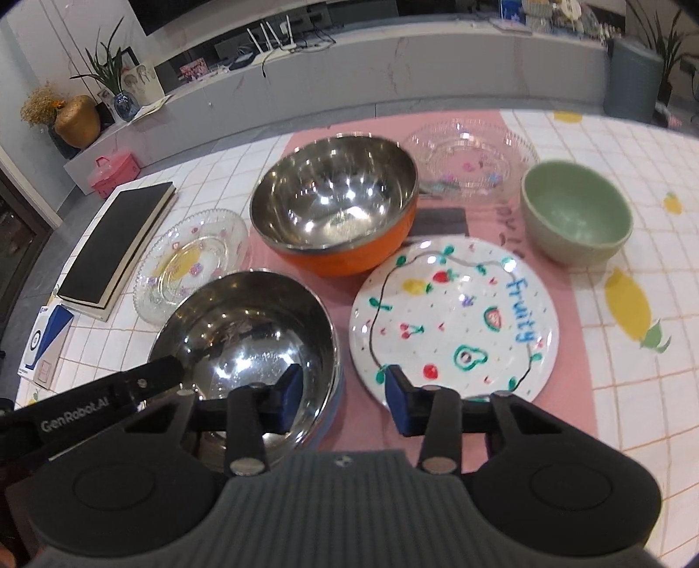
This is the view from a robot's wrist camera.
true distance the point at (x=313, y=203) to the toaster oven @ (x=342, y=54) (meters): Not in this picture
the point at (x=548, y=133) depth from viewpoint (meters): 0.310
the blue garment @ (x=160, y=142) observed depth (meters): No blue garment visible
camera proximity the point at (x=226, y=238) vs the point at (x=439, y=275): point at (x=439, y=275)
